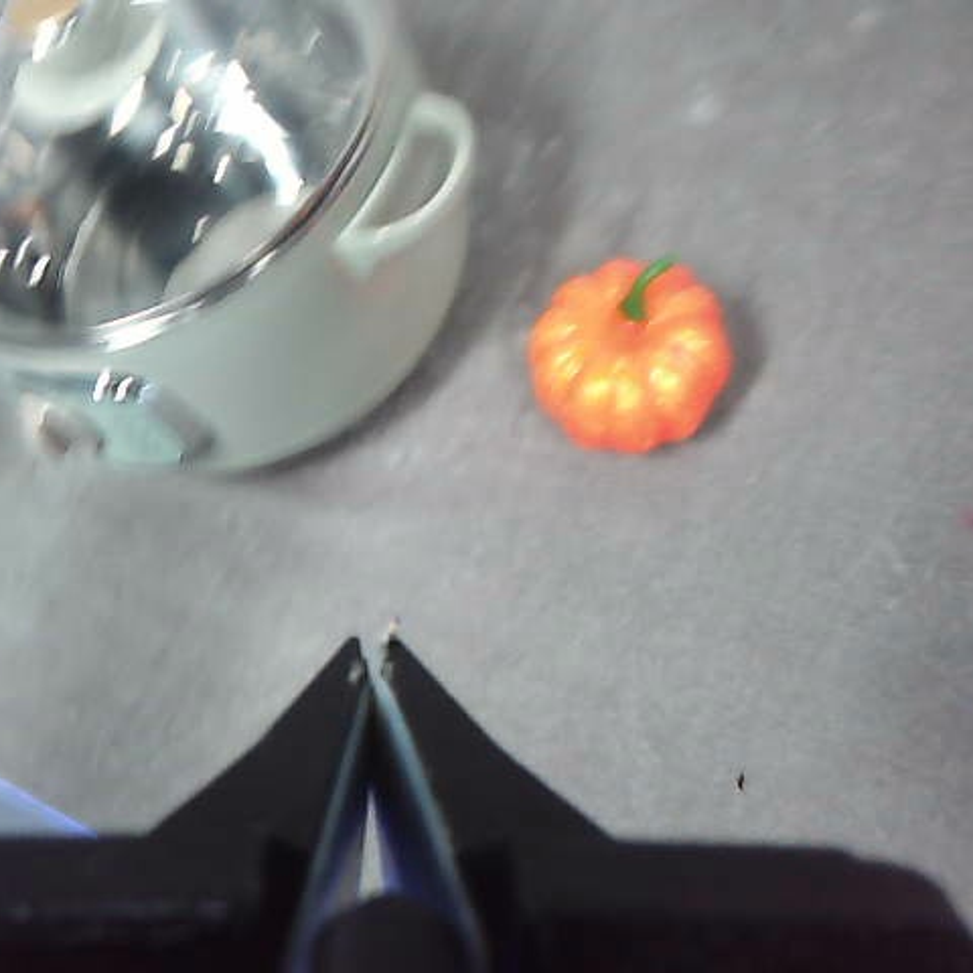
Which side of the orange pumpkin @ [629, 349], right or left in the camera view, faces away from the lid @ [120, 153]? Right
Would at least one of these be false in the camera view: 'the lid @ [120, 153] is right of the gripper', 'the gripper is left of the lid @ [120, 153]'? Yes
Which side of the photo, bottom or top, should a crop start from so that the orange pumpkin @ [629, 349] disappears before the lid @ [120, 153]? Bottom
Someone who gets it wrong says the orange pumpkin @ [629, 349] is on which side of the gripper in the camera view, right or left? Left
